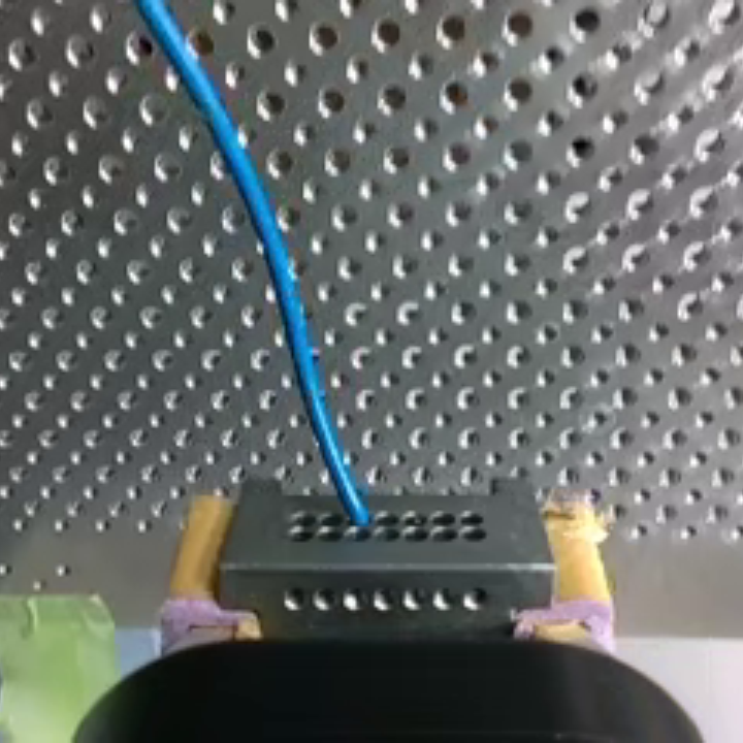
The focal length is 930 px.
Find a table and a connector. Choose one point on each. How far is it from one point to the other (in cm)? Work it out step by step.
Table: pixel (725, 233), depth: about 31.6 cm
Connector: pixel (385, 571), depth: about 11.0 cm
Gap across the image: about 13.9 cm
Depth gap = 31.6 - 11.0 = 20.6 cm
Distance = sqrt(gap across the image^2 + depth gap^2) = sqrt(13.9^2 + 20.6^2) = 24.9 cm
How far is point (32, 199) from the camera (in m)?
0.34
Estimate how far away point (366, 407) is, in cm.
37.4
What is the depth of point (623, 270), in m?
0.33
